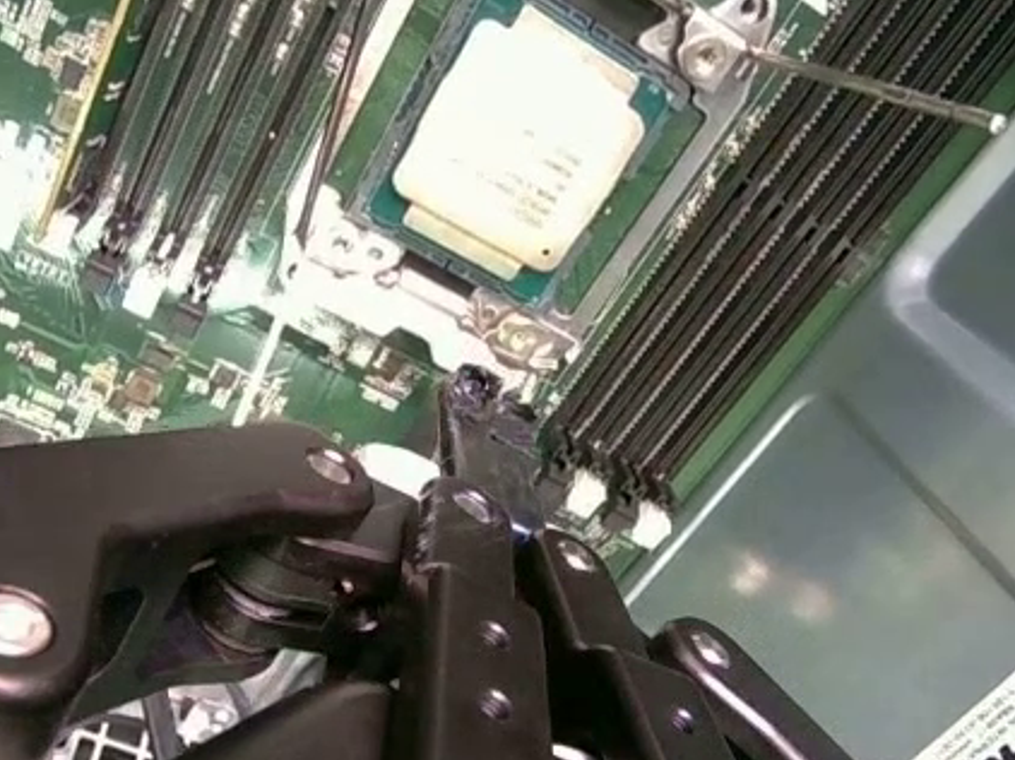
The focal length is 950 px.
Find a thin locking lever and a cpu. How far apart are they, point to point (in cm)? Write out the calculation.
Thin locking lever: pixel (883, 87), depth: about 15.3 cm
Cpu: pixel (515, 152), depth: about 19.8 cm
Offset in the image plane: about 5.5 cm
Depth offset = 19.8 - 15.3 = 4.5 cm
Distance = sqrt(offset in the image plane^2 + depth offset^2) = sqrt(5.5^2 + 4.5^2) = 7.1 cm
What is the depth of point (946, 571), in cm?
17.5
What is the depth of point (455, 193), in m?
0.203
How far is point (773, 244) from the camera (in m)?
0.217
